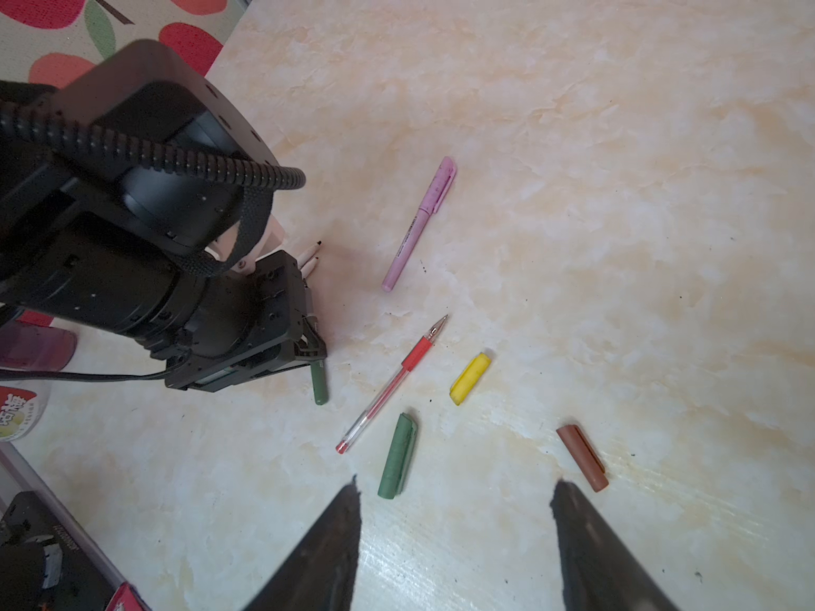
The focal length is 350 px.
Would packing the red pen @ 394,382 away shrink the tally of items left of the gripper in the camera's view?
Yes
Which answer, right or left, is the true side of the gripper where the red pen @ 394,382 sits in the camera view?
Left
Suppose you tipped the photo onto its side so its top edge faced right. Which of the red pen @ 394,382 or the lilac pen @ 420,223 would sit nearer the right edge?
The lilac pen
